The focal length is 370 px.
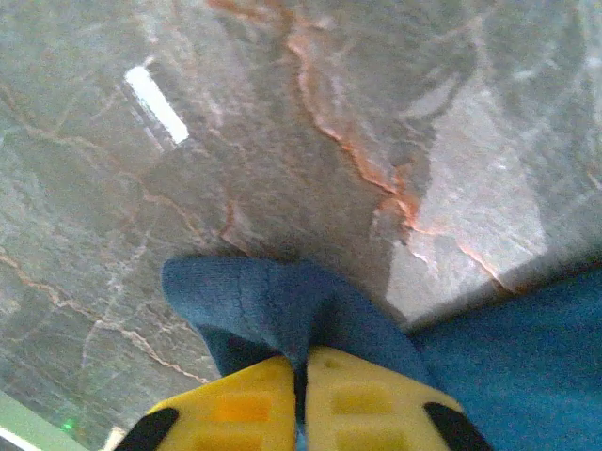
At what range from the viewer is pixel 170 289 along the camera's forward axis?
0.269ft

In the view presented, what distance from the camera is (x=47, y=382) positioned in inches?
4.06

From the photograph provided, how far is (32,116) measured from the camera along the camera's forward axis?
0.216ft

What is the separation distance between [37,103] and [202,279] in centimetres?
4.4

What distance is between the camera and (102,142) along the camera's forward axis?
6.8 centimetres

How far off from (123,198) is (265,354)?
1.75 inches

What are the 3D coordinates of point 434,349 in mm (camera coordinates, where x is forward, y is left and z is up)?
(86, -32, -29)

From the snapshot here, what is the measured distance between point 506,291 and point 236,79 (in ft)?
0.236

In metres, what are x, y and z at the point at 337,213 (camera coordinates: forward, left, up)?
(0.074, -0.008, 0.003)

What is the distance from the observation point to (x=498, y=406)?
8.8cm

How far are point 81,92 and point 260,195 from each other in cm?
3.6

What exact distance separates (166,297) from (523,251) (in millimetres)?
78

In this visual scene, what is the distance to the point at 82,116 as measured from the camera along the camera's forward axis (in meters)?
0.065

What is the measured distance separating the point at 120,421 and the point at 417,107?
0.390 feet

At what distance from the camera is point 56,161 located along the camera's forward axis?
0.229 ft

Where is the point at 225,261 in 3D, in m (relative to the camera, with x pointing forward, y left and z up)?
(0.079, 0.015, -0.008)

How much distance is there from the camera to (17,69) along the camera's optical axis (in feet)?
0.203

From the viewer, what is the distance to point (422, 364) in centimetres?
8.5
